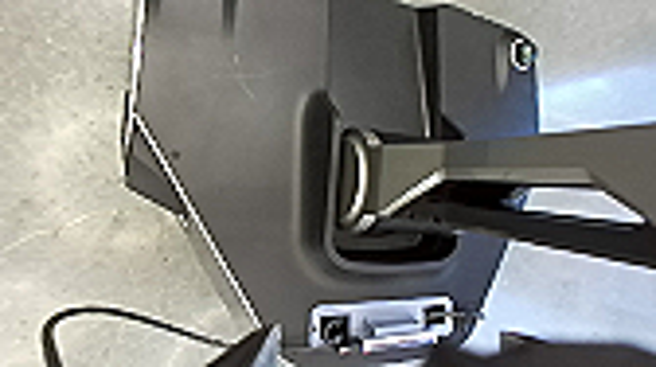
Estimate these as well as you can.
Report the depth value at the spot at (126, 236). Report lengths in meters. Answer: 0.665 m
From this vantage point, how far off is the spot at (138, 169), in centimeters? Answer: 42.8 cm
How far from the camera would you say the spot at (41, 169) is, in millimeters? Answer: 612 mm
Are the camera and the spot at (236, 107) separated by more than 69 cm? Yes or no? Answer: no
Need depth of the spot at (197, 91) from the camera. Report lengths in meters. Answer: 0.409 m
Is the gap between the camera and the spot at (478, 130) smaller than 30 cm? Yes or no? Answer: no
